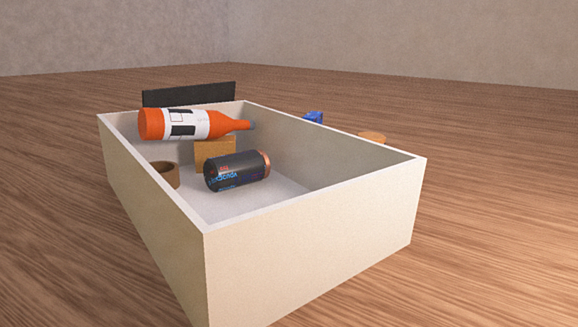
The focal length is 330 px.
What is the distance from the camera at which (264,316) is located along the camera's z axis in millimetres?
416

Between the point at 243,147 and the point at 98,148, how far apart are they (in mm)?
464

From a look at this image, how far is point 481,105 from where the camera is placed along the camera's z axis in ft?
6.601

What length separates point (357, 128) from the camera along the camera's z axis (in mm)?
1393

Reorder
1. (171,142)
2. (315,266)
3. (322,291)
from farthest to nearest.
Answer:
(171,142) > (322,291) > (315,266)

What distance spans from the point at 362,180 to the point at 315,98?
1.646m

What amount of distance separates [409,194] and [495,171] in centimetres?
59.3

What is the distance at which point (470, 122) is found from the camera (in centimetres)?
156.8

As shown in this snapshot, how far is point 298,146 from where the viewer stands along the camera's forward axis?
80.4cm

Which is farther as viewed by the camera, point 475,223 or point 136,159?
point 475,223

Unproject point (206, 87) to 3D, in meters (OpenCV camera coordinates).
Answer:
(-0.254, -0.235, 1.005)

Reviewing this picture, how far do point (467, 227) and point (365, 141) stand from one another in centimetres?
28.1

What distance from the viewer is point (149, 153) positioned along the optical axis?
2.789ft

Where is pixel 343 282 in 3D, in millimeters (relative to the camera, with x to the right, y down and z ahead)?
(85, 185, 508)

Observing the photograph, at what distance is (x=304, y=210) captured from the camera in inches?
15.75

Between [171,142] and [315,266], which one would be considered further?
[171,142]

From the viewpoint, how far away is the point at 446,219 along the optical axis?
0.702 metres

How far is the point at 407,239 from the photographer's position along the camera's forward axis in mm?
599

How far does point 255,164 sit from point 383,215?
361 millimetres

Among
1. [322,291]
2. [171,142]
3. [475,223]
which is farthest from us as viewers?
[171,142]

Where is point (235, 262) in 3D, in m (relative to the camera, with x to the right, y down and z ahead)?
(-0.059, 0.108, 0.356)

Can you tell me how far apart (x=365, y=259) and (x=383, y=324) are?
11.0 centimetres

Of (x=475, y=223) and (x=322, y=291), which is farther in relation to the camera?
(x=475, y=223)
